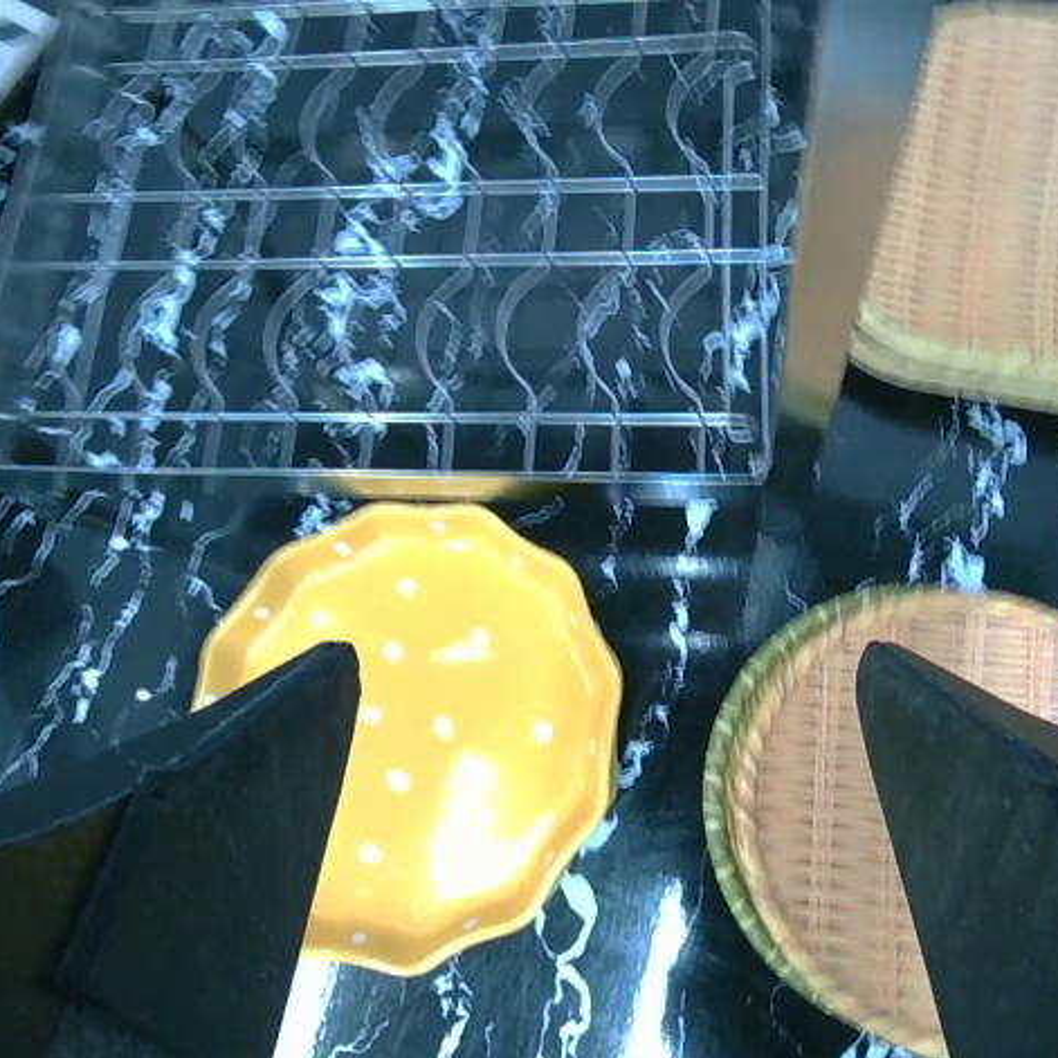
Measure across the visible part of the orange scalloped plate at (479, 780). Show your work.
Actual size: about 19.3 cm
Opposite edges: (334, 527), (515, 928)
Size in the image = sqrt((515 - 334)^2 + (928 - 527)^2) = 440 px
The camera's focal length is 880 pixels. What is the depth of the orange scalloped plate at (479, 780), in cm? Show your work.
Distance = focal length * actual size / size in the image = 880 * 19.3 / 440 = 38.6 cm
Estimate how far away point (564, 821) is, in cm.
35.5
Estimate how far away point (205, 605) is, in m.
0.441
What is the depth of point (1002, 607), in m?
0.363
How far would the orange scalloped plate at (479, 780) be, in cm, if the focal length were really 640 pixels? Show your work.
Distance = focal length * actual size / size in the image = 640 * 19.3 / 440 = 28.1 cm
